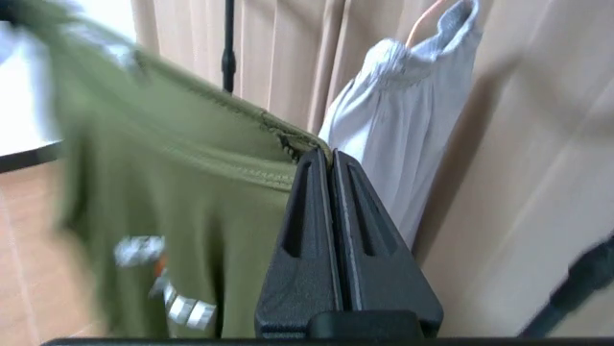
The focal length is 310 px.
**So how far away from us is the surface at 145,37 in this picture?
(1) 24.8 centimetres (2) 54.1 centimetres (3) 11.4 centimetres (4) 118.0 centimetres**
(4)

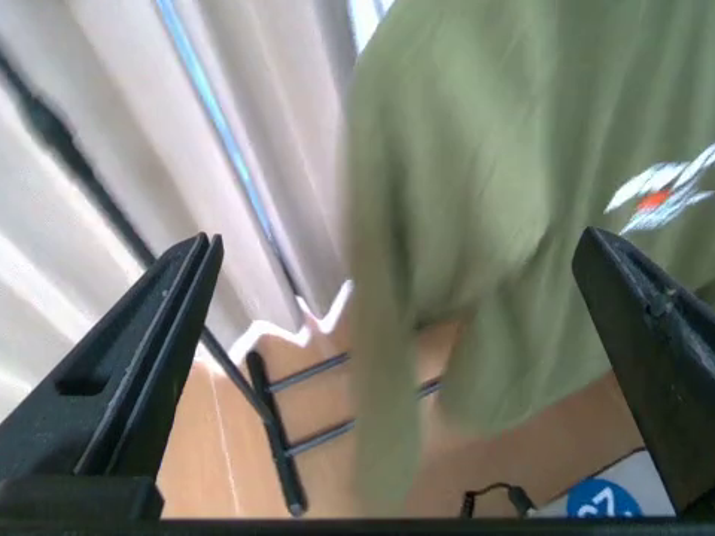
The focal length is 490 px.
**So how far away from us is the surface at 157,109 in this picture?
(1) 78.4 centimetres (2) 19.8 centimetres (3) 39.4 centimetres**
(1)

